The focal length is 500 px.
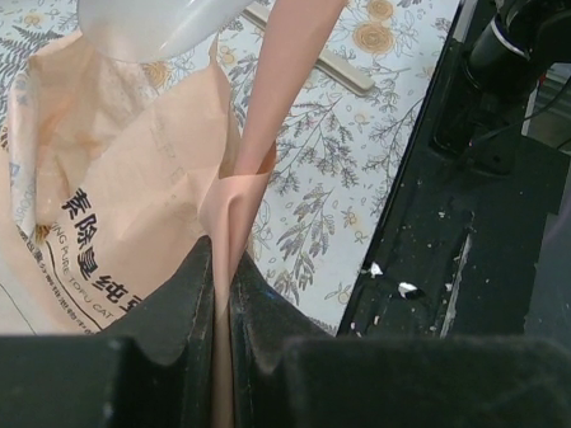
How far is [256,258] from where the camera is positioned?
1.217ft

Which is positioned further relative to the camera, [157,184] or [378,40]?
[378,40]

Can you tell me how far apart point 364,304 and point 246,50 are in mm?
247

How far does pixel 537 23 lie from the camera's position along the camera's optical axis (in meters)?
0.375

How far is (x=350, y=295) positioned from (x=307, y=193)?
8.6cm

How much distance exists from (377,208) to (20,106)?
277 millimetres

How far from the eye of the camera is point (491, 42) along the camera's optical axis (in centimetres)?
42.5

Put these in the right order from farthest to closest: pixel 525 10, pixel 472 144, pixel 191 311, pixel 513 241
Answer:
pixel 472 144 > pixel 513 241 > pixel 525 10 > pixel 191 311

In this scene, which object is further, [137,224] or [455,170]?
[455,170]

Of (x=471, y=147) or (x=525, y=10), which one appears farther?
(x=471, y=147)

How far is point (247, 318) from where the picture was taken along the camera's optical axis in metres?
0.087

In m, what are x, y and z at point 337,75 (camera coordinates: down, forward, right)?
(-0.124, 0.450, 0.046)

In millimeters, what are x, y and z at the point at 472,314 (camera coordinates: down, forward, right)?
(73, 384, 135)

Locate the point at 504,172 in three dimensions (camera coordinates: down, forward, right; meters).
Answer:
(-0.036, 0.437, 0.181)

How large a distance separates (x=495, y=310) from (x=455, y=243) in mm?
56

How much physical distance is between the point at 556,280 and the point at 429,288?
10.2 cm

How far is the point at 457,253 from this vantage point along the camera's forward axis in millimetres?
404

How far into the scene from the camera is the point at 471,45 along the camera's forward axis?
0.478 m

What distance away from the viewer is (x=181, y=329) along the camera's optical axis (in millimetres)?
80

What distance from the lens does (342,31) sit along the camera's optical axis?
47.9 cm

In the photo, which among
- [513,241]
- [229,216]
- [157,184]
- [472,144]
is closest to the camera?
[229,216]

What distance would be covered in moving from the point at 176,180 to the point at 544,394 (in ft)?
0.488

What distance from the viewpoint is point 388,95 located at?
0.455 meters
